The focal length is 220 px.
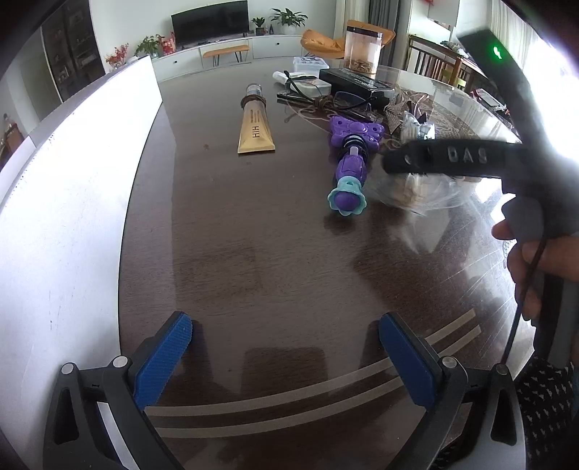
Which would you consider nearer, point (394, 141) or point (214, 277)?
point (214, 277)

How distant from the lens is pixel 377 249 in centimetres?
13.4

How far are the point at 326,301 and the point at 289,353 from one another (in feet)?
0.113

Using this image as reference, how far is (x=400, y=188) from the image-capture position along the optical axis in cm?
14.8

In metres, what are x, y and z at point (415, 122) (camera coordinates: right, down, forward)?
(0.129, -0.125, 0.162)

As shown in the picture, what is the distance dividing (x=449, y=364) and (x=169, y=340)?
0.115m

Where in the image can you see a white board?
(72, 217)

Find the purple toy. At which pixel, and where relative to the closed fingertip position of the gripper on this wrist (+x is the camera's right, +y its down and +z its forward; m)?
(350, 159), offset (0.049, -0.101, 0.016)

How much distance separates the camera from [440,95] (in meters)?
0.349

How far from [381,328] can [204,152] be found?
20.1cm

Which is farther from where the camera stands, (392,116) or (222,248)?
(392,116)

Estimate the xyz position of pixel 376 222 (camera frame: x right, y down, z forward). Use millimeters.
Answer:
(64, -19, 144)

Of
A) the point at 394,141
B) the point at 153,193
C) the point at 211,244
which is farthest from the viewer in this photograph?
the point at 394,141

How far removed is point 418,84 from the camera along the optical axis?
1.231 ft

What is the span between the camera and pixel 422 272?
0.408ft

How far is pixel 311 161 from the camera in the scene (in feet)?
0.578

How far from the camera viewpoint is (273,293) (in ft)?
0.396

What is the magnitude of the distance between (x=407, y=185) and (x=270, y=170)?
107 millimetres

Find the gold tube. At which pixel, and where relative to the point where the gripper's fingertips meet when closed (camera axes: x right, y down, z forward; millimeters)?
[255,132], offset (-26, -146, 56)

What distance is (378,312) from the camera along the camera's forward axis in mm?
113
